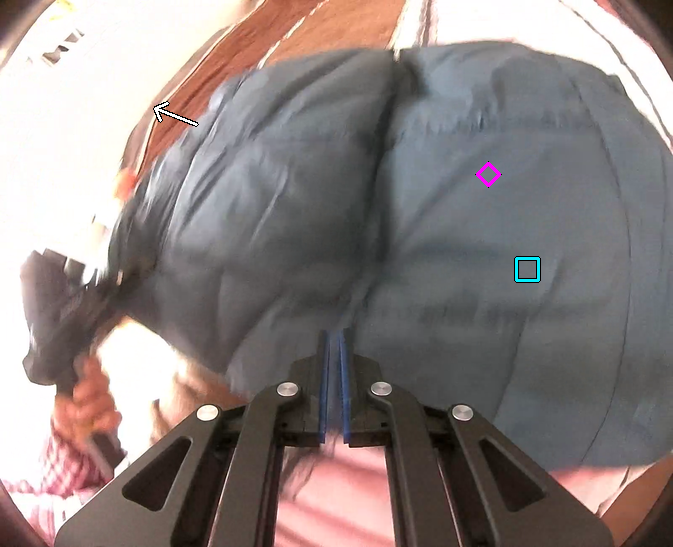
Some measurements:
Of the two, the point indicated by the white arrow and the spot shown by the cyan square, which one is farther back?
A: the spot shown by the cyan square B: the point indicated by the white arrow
B: the point indicated by the white arrow
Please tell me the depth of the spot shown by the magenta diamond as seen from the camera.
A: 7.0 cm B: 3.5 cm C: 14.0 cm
C: 14.0 cm
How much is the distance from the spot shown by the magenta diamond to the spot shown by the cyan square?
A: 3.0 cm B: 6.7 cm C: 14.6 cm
B: 6.7 cm
